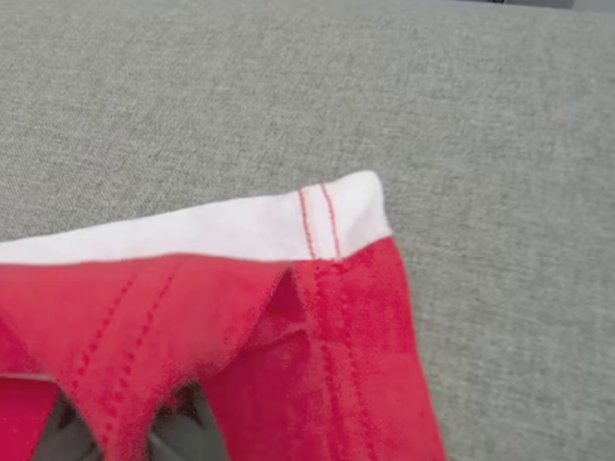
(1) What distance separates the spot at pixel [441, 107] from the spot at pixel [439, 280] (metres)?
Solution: roughly 0.060m
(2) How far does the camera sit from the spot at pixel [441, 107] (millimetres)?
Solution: roughly 191mm
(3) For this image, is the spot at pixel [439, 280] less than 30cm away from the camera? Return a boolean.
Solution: true
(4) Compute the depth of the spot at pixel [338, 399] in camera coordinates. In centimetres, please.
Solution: roughly 12.1cm
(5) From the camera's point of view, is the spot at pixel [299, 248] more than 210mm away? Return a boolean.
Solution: false
